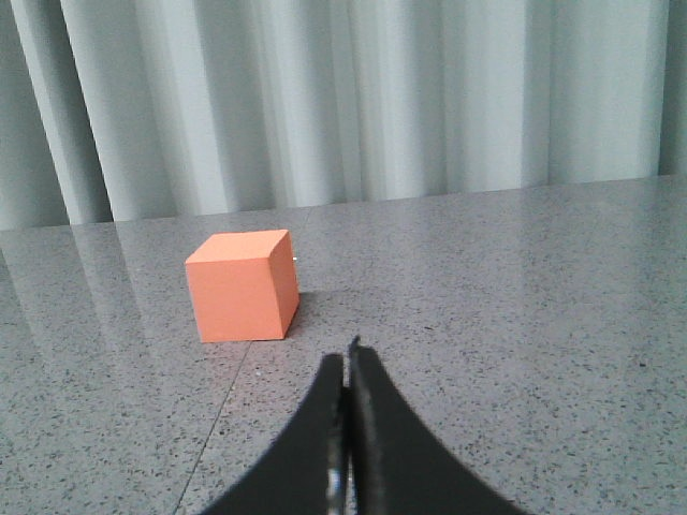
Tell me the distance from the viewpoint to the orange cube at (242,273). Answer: 355 millimeters.
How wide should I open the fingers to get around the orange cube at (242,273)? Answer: 81 millimeters.
